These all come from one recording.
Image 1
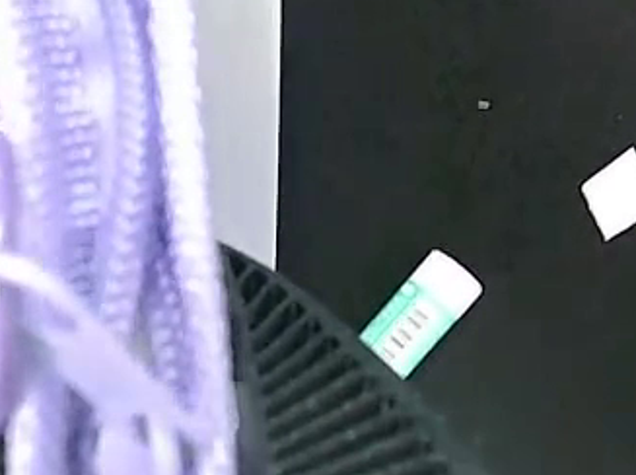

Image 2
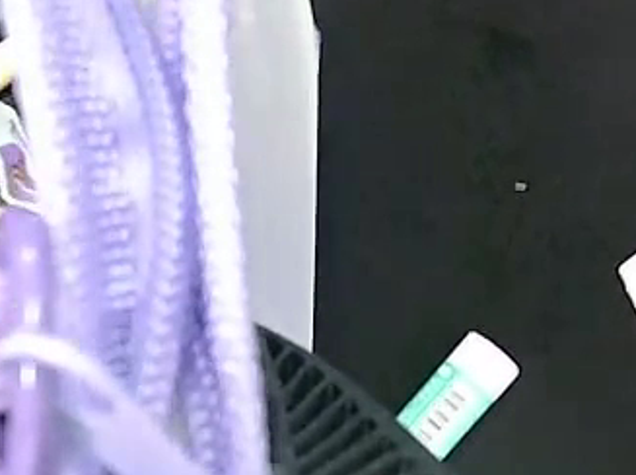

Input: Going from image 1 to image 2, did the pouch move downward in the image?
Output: Yes.
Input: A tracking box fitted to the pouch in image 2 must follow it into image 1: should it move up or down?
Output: Up.
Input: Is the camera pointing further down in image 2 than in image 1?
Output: No.
